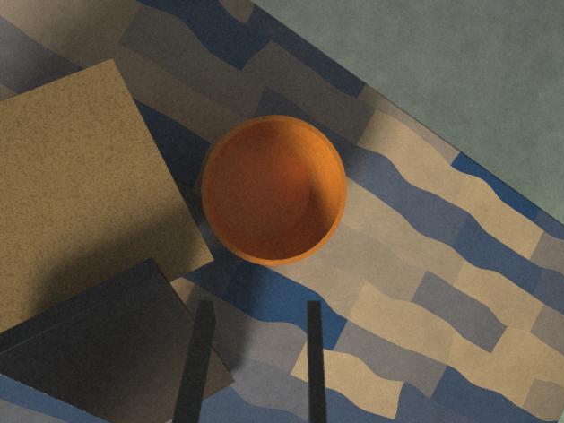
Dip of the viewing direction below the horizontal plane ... 73°
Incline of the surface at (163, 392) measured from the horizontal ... 45°
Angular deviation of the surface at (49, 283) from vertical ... 90°
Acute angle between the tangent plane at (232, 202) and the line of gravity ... 90°
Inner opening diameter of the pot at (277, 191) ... 0.093 m
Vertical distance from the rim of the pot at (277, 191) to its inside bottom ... 0.047 m
